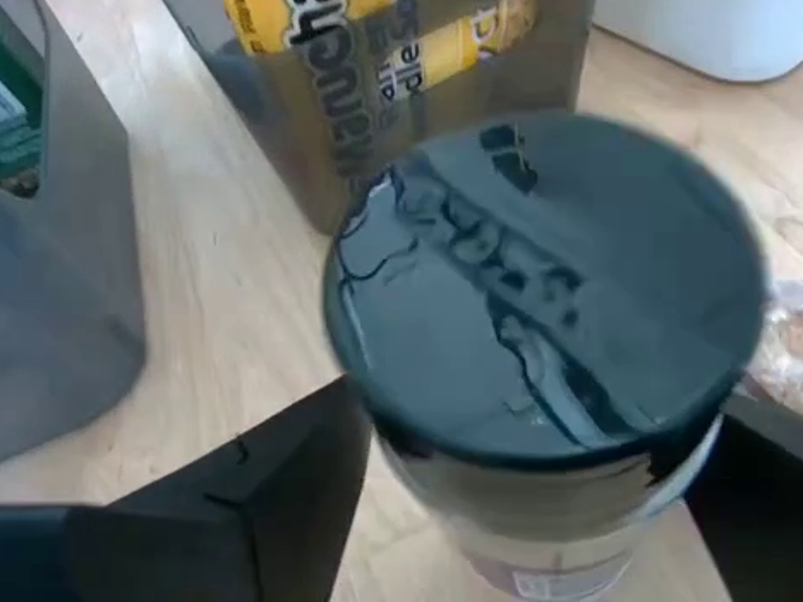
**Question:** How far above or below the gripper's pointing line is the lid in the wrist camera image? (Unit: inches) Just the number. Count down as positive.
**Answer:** -1.3

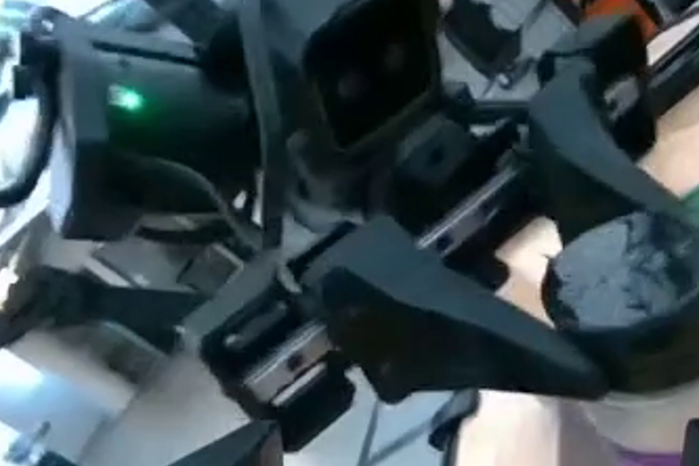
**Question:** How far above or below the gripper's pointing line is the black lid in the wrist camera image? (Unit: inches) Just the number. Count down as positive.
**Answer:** -0.3

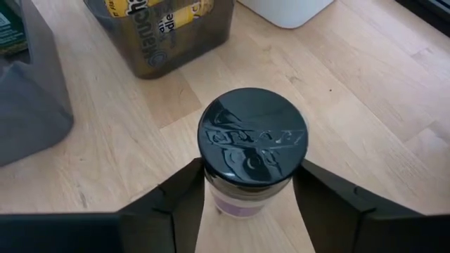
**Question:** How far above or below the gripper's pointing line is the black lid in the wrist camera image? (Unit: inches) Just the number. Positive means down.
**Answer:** -0.8

